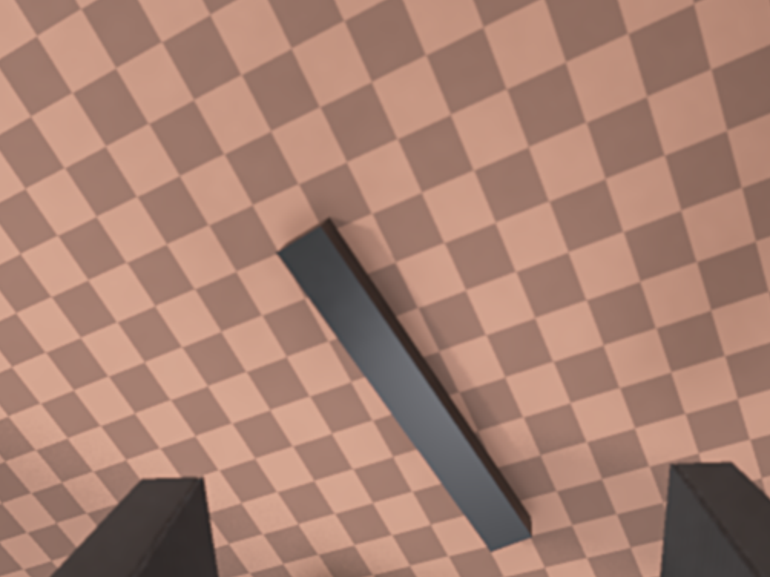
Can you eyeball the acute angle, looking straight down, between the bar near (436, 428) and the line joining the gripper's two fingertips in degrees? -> 60
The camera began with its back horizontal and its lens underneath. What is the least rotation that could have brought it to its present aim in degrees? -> 25
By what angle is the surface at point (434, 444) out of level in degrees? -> 0
